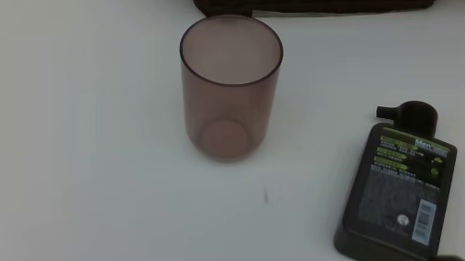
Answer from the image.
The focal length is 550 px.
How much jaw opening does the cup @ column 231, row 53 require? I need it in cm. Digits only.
6.3
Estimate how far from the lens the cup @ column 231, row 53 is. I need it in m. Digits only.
0.412
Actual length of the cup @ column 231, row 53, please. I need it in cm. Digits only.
10.9
